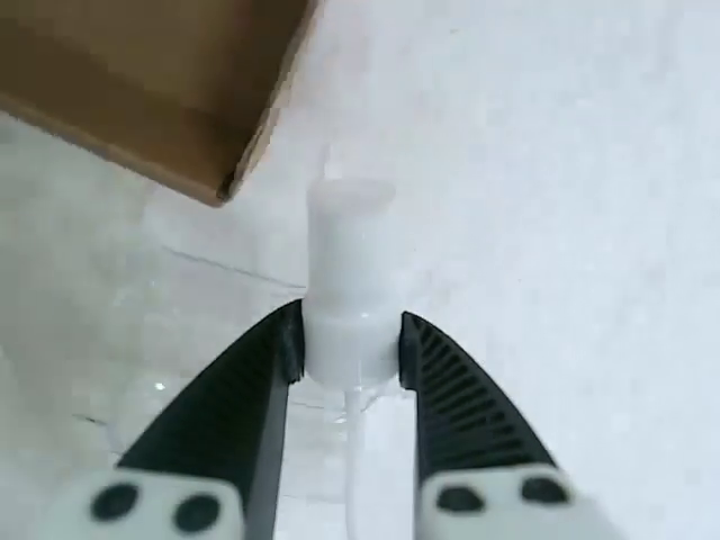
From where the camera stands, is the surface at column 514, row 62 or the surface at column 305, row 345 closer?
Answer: the surface at column 305, row 345
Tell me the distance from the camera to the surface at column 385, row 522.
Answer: about 25.0 centimeters
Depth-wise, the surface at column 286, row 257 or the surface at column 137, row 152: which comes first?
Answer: the surface at column 137, row 152
